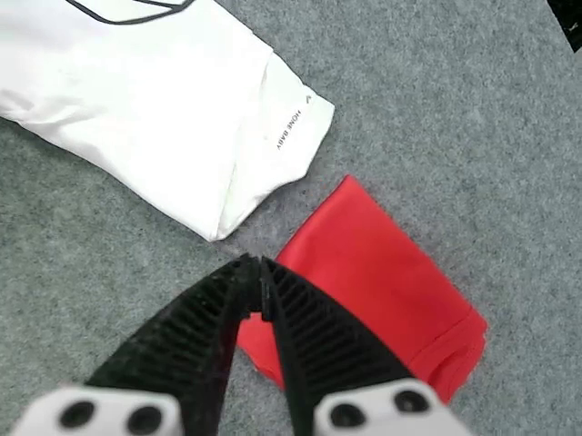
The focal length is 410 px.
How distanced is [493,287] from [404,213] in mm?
108

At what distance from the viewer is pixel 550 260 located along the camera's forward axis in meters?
0.364

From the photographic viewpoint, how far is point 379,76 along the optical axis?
1.004 ft

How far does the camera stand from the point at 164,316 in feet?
0.338

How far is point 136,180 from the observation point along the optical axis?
255 millimetres

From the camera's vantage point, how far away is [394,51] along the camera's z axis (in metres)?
0.308

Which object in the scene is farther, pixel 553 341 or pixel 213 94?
pixel 553 341

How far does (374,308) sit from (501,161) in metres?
0.162

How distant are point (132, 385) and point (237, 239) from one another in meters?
0.207

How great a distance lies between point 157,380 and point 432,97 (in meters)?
0.299

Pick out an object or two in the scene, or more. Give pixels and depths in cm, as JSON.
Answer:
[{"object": "red shirt", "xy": [382, 281], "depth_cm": 30.2}]

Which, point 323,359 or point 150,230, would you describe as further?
point 150,230

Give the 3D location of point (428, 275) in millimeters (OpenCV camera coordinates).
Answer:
(106, 47, 308)

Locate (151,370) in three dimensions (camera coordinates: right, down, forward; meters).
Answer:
(-0.028, 0.033, 0.087)

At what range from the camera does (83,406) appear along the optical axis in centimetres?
7.4

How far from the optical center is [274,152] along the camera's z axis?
269 mm

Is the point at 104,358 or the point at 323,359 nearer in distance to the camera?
the point at 323,359

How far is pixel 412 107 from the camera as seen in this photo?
0.315 meters
